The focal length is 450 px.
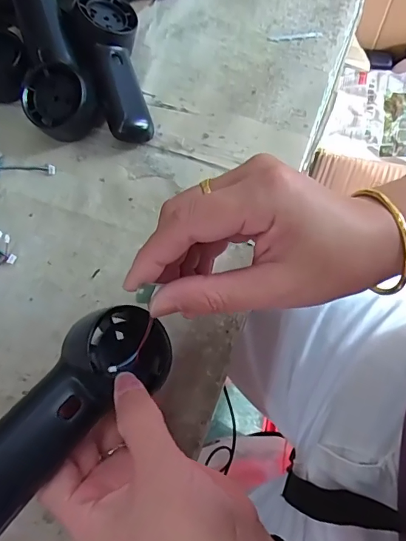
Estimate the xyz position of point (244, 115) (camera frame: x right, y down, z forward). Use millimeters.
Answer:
(38, -141, 411)

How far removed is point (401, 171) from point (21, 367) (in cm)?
53.5

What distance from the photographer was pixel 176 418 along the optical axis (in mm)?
327

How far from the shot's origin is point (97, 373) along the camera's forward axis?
262 millimetres

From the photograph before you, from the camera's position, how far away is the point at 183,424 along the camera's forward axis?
0.325 metres

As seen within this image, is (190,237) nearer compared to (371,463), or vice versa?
(190,237)

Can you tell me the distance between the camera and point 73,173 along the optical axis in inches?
15.86

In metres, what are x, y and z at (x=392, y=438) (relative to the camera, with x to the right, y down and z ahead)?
(0.144, 0.128, 0.345)

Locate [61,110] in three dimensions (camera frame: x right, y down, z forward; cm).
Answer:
(-12.1, -13.8, 38.9)

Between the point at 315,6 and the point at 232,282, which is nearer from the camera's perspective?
the point at 232,282

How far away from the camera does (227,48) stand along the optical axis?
440mm

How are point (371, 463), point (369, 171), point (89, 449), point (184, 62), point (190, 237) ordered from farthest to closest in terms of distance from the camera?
1. point (369, 171)
2. point (184, 62)
3. point (371, 463)
4. point (89, 449)
5. point (190, 237)

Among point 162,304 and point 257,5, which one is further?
point 257,5

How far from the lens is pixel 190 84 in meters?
0.428

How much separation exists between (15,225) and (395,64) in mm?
828

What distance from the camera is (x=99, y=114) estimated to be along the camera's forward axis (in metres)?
0.413

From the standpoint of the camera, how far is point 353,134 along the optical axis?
835 mm

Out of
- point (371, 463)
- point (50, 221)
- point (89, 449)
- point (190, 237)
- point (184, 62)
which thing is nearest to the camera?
point (190, 237)

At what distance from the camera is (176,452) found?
232 mm

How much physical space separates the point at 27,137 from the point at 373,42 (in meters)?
0.773

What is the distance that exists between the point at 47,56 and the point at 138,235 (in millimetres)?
180

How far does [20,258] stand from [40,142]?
11.2 cm

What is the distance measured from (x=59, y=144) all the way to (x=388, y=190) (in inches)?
11.20
